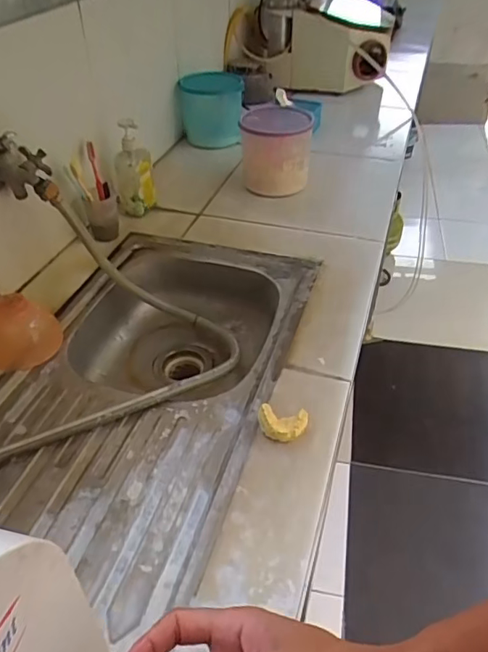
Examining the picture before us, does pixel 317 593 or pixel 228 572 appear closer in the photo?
pixel 228 572

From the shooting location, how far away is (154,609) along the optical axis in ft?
1.771

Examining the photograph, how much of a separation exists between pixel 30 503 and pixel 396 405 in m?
1.346

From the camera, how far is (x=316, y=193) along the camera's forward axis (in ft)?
4.107

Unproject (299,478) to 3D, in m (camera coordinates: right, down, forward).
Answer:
(0.070, 0.193, 0.666)

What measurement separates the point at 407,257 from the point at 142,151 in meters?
1.727

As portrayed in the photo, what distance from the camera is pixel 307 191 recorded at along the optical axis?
123.6cm

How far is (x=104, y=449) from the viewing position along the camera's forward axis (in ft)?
2.272

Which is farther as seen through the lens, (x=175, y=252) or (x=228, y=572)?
(x=175, y=252)

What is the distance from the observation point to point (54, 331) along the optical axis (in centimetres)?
83.7

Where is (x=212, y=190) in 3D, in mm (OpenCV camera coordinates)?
(-81, -346, 1339)

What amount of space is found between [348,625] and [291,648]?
117.5 cm

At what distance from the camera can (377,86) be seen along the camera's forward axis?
1.792 metres

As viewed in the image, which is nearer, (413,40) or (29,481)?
(29,481)

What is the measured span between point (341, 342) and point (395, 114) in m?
1.098

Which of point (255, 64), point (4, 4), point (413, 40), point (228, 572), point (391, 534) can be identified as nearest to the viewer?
point (228, 572)

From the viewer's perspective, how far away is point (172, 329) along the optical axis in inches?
40.47

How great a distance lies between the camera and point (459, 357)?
190.6cm

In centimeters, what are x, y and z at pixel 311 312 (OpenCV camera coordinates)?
(11.5, -2.2, 89.1)

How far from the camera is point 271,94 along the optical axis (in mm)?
1666

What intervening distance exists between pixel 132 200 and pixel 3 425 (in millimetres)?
566

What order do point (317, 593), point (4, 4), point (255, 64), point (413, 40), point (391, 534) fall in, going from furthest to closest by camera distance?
point (413, 40) > point (255, 64) > point (391, 534) > point (317, 593) > point (4, 4)

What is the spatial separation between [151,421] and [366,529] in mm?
961
